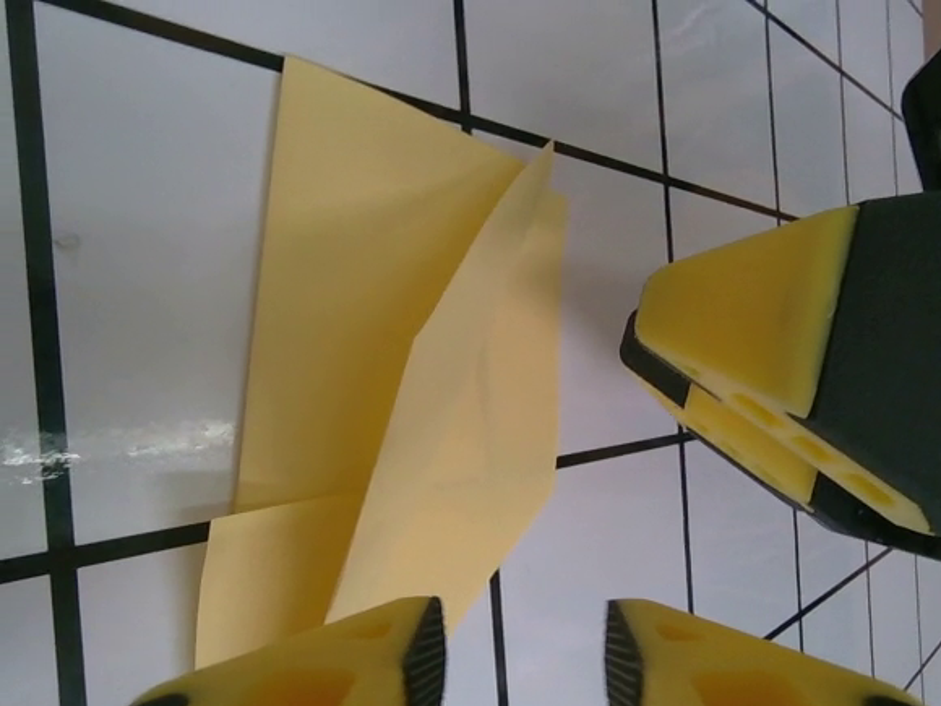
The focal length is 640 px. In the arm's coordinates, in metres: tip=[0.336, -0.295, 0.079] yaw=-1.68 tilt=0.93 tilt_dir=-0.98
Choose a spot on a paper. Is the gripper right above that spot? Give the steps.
Paper: at (401, 429)
Spot straight below the gripper: (303, 564)
Offset right in the picture ≈ 0.025 m
Offset up in the picture ≈ 0.031 m
Picture right, in the arm's axes = (cos(yaw), sin(yaw)) = (cos(-1.68), sin(-1.68)) = (-0.109, -0.994)
Picture up, in the arm's axes = (-sin(yaw), cos(yaw)) = (0.994, -0.109)
Move = offset right · picture right + offset up · picture up = 0.025 · (-0.109, -0.994) + 0.031 · (0.994, -0.109) = (0.028, -0.028) m
Goal = tip + move = (0.336, -0.295) + (0.028, -0.028) = (0.364, -0.323) m
Length of the move = √(0.028² + (-0.028)²) = 0.040 m
Lined up (within 0.02 m)? 0.040 ≥ 0.02, so no
